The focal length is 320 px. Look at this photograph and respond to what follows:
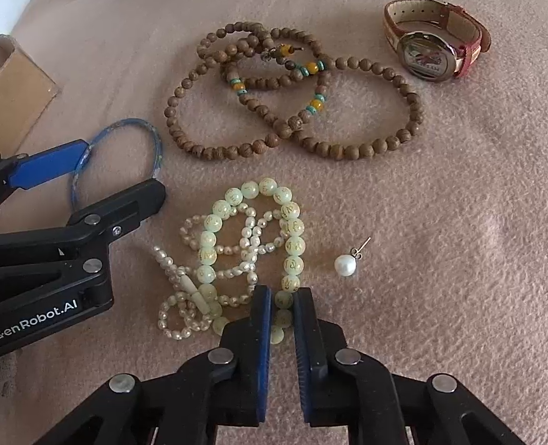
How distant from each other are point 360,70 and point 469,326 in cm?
13.4

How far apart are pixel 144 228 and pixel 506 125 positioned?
0.190 metres

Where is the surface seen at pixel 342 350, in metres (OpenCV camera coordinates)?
(0.019, 0.035, 0.081)

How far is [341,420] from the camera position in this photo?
6.5 centimetres

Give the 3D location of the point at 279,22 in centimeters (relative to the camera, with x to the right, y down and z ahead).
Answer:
(0.4, -13.0, 17.6)

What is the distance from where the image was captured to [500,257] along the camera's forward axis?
0.107 m

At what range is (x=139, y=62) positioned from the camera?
196 millimetres

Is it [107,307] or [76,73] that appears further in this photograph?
[76,73]

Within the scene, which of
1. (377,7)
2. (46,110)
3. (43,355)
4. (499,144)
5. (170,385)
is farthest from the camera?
(46,110)

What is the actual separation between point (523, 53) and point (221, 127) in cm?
19.3

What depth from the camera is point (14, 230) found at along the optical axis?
179 mm

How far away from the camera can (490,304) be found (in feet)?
0.336

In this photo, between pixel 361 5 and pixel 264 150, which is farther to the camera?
pixel 361 5

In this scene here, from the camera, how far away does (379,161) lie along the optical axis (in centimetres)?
13.1

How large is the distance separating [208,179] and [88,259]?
71 mm

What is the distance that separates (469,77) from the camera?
0.440ft

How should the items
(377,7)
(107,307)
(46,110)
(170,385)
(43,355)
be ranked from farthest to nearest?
(46,110), (377,7), (43,355), (107,307), (170,385)

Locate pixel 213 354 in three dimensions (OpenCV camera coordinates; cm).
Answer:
(-1.6, 3.6, 7.9)

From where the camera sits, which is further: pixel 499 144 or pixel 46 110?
pixel 46 110

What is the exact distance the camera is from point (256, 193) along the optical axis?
5.37 inches

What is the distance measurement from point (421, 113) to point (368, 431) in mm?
131

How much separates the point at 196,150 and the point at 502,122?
0.511ft

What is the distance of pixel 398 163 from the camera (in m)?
0.129
